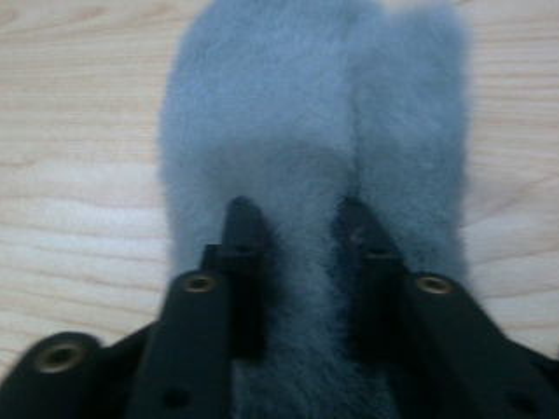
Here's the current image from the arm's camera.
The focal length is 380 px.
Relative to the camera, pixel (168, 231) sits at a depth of 5.0 inches.
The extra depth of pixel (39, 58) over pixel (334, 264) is 3.3 inches.
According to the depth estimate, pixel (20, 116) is 6.3 inches from the camera.
